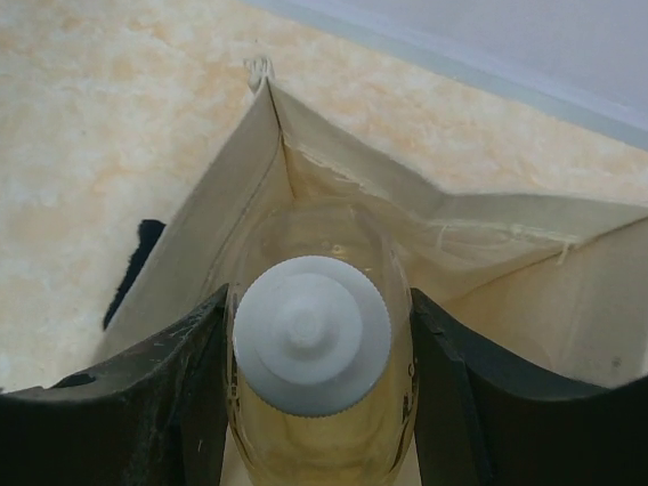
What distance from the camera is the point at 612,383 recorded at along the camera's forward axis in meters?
0.149

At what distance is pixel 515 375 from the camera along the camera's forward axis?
78mm

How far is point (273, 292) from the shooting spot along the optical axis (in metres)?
0.093

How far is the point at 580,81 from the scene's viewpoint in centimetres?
43.3

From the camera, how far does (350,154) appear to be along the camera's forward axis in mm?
167

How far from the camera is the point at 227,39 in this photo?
43.9 cm

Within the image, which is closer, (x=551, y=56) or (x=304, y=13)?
(x=551, y=56)

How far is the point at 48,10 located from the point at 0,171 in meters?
0.170

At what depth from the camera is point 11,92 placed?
1.363 feet

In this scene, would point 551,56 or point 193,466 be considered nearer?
point 193,466

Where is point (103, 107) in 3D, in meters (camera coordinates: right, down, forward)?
(-0.205, -0.126, 0.416)

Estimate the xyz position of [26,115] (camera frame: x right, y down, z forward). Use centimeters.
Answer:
(-27.2, -11.7, 41.1)

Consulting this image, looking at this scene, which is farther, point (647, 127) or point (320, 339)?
point (647, 127)

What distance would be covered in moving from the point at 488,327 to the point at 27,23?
49.6cm

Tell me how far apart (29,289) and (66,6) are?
0.918 ft

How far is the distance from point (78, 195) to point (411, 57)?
34.3cm

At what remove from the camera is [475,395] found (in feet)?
0.258

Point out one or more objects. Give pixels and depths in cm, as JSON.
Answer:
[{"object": "white cap", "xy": [312, 335], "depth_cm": 8.7}]
